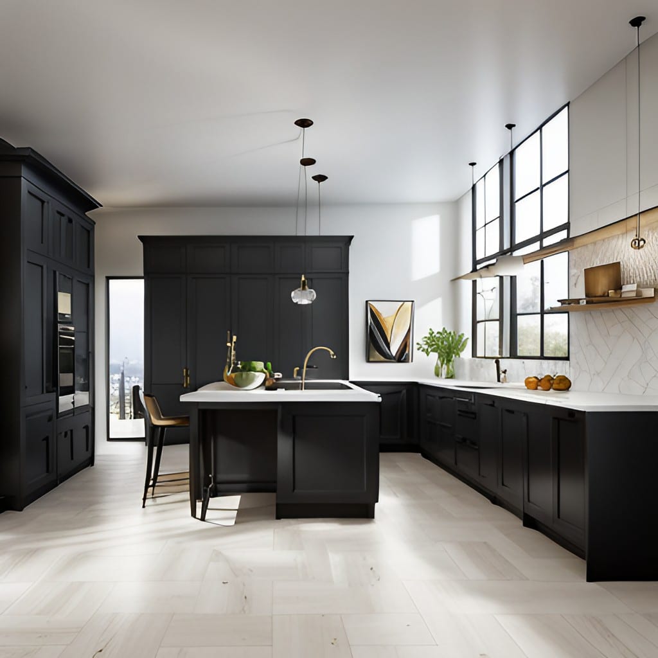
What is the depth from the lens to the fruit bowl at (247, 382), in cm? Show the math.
Edges: (233, 380), (265, 378)
True size across the line of sight: about 23.8 cm
Apparent size = sqrt((265 - 233)^2 + (380 - 378)^2) = 32 px
Focal length: about 570 px
Depth = focal length * true size / apparent size = 570 * 23.8 / 32 = 423.9 cm
